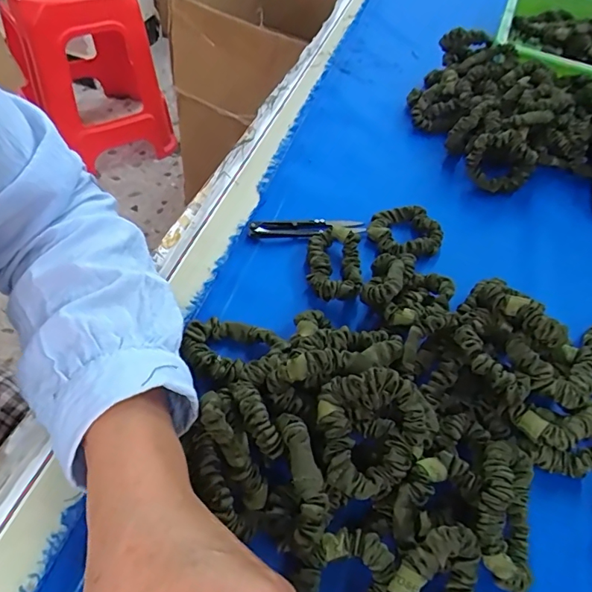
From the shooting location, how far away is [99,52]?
1.545 metres

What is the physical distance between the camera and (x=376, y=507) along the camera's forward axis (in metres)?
0.272

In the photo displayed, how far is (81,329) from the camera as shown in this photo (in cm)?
25.1

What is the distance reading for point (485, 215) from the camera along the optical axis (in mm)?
477

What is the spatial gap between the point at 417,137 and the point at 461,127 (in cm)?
5.3

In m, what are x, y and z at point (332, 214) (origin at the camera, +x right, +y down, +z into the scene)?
(0.033, -0.073, 0.425)

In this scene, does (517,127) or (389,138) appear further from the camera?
(389,138)

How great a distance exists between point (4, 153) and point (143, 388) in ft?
0.510

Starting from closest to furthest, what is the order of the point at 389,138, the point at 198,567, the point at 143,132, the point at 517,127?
1. the point at 198,567
2. the point at 517,127
3. the point at 389,138
4. the point at 143,132

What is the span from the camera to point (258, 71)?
0.880 m

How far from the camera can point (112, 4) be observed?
1231 millimetres

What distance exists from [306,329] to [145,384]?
0.127m

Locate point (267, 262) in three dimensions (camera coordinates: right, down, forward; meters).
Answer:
(-0.024, -0.028, 0.394)

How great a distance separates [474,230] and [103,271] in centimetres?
36.3

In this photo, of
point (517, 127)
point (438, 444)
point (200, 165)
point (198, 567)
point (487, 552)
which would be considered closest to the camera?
point (198, 567)

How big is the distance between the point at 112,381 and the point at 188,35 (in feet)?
2.947

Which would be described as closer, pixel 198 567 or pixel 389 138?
pixel 198 567

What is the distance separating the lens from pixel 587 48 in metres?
0.651

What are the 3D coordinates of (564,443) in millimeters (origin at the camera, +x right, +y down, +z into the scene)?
(156, 85, 276)

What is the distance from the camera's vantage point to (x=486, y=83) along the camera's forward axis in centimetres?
53.7

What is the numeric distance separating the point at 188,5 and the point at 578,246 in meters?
0.796

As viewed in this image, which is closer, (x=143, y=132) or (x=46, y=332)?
(x=46, y=332)

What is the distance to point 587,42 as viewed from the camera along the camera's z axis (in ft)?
2.137
